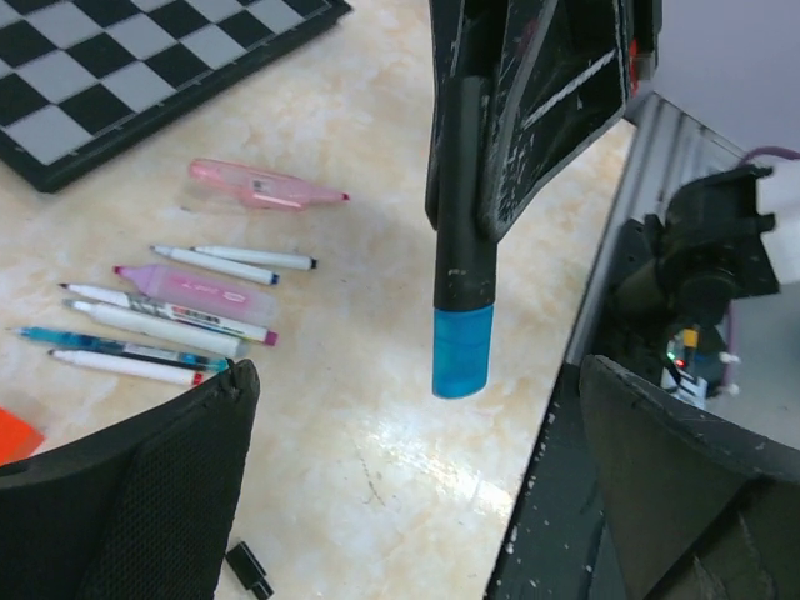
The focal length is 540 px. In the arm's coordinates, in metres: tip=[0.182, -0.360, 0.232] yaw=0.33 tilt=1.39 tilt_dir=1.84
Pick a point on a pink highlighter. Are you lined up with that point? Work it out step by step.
Pink highlighter: at (264, 188)
Spot straight below the gripper: (312, 495)
Error right in the image ≈ -0.059 m
Error up in the image ≈ 0.206 m
Image right, in the arm's axes = (cos(yaw), sin(yaw)) = (cos(0.33), sin(0.33)) = (0.946, 0.324)
Image up, in the arm's axes = (-sin(yaw), cos(yaw)) = (-0.324, 0.946)
Move = error right × image right + error up × image up = -0.059 × (0.946, 0.324) + 0.206 × (-0.324, 0.946) = (-0.123, 0.176) m
Target = tip + move = (0.182, -0.360) + (-0.123, 0.176) = (0.059, -0.184) m
Distance to move = √((-0.123)² + 0.176²) = 0.215 m
Lined up (within 0.02 m)? 0.215 ≥ 0.02, so no
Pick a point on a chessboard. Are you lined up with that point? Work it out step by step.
Chessboard: at (61, 78)
Spot straight below the gripper: (312, 495)
Error right in the image ≈ -0.205 m
Error up in the image ≈ 0.259 m
Image right, in the arm's axes = (cos(yaw), sin(yaw)) = (cos(0.33), sin(0.33)) = (0.946, 0.324)
Image up, in the arm's axes = (-sin(yaw), cos(yaw)) = (-0.324, 0.946)
Move = error right × image right + error up × image up = -0.205 × (0.946, 0.324) + 0.259 × (-0.324, 0.946) = (-0.278, 0.179) m
Target = tip + move = (0.182, -0.360) + (-0.278, 0.179) = (-0.096, -0.181) m
Distance to move = √((-0.278)² + 0.179²) = 0.331 m
Lined up (within 0.02 m)? 0.331 ≥ 0.02, so no
